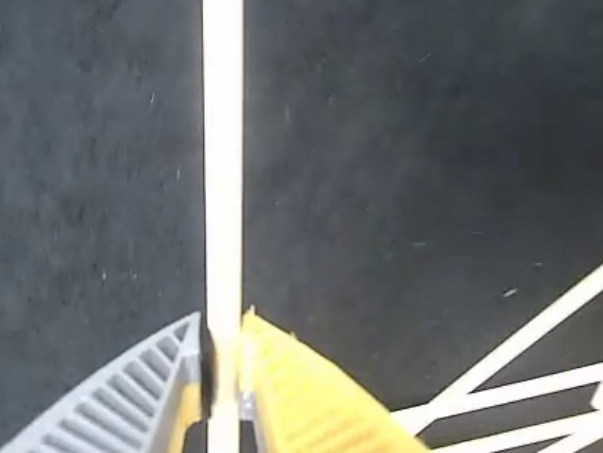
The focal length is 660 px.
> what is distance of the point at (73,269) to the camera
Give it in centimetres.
about 23.6 cm
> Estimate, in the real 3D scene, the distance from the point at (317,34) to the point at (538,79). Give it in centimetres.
about 7.4 cm
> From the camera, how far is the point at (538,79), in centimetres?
about 22.7 cm
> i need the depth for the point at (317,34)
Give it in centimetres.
about 22.0 cm
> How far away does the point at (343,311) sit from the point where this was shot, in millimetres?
about 244 mm
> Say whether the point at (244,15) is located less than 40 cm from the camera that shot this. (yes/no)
yes
